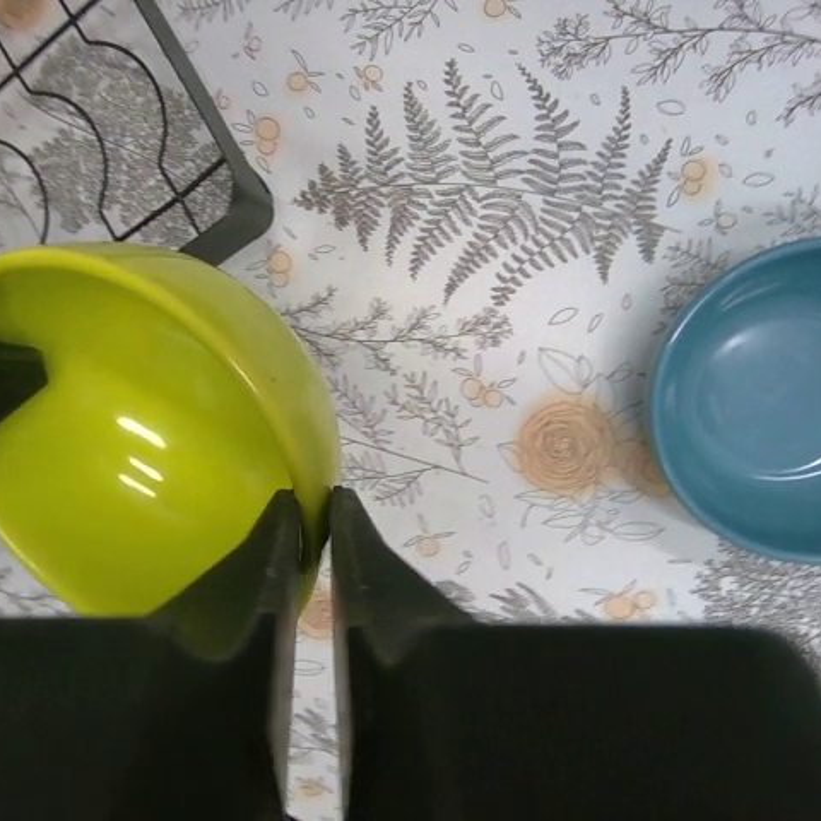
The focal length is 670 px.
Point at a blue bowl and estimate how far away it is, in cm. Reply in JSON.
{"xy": [775, 394], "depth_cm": 26.8}
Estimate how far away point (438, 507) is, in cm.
31.3
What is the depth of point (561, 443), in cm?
29.7
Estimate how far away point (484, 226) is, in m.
0.29
